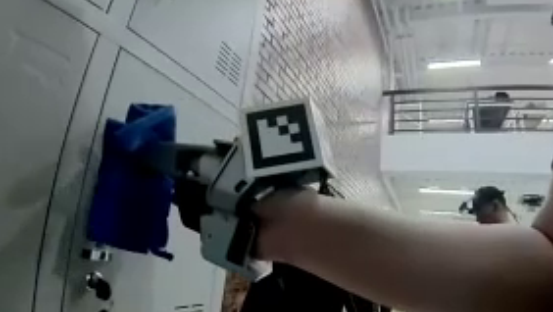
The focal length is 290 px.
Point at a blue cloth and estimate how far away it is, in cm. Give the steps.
Location: (132, 203)
Opposite edges: (128, 249), (137, 104)
Span in pixels = √((137 - 128)² + (249 - 104)²) = 145 px
True span ≈ 15.7 cm
Distance from the camera = focal length × true span / span in pixels = 290 × 15.7 / 145 = 31.4 cm
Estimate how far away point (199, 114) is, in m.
0.448
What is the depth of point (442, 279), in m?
0.208
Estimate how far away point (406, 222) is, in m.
0.234
